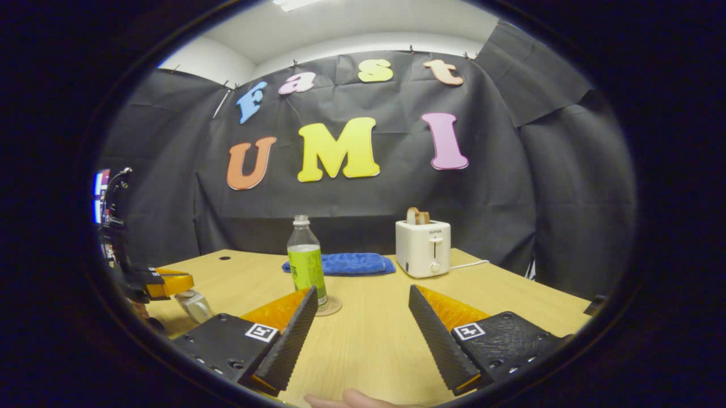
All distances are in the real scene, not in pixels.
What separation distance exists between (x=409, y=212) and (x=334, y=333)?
18.19 inches

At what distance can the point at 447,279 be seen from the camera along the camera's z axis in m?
0.413

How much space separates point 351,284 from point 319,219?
14.59 inches

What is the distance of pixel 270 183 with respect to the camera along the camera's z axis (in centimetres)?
77.1

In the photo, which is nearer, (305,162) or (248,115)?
(305,162)

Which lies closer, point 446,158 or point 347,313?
point 347,313

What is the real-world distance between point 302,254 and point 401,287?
26.3 cm

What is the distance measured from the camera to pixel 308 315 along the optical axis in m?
0.109

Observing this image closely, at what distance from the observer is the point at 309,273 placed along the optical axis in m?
0.288

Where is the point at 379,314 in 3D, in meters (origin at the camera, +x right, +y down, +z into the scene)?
(0.028, 0.226, 0.289)

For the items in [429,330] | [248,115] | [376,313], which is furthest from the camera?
[248,115]

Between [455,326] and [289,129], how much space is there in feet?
3.278

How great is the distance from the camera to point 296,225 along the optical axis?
1.007ft

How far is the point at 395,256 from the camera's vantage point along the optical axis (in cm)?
62.7

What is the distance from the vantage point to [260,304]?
294 millimetres

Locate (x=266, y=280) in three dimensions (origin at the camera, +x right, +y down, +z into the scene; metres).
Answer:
(-0.290, 0.238, 0.438)

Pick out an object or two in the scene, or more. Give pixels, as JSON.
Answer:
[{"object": "bright ceiling light", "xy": [295, 4]}, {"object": "black cloth wall", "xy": [539, 187]}]

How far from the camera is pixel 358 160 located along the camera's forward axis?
727 millimetres
